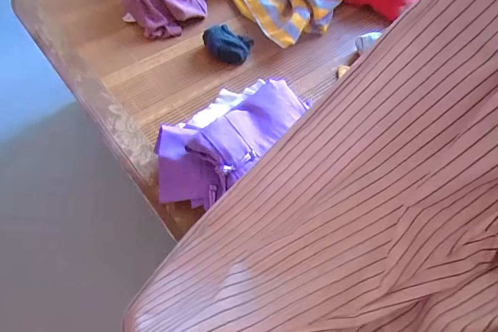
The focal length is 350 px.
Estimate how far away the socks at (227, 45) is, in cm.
66.7
